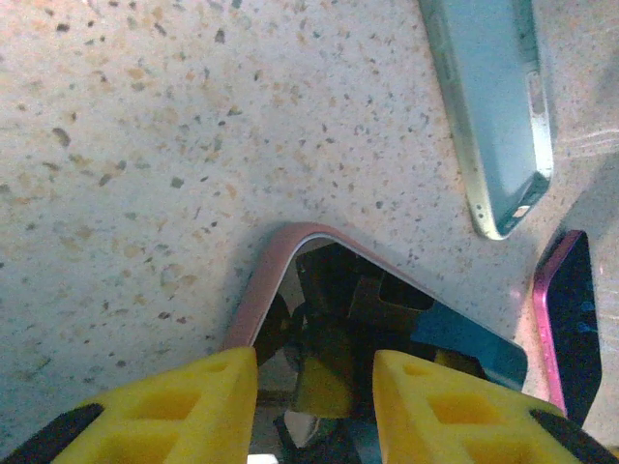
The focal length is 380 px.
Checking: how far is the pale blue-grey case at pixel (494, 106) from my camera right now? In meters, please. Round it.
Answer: 0.18
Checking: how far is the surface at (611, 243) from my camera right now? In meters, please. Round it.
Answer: 0.32
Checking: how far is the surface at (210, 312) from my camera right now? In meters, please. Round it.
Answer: 0.10
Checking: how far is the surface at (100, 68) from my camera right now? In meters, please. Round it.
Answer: 0.08
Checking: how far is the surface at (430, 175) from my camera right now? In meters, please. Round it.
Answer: 0.16
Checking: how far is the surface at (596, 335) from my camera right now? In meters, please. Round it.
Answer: 0.28
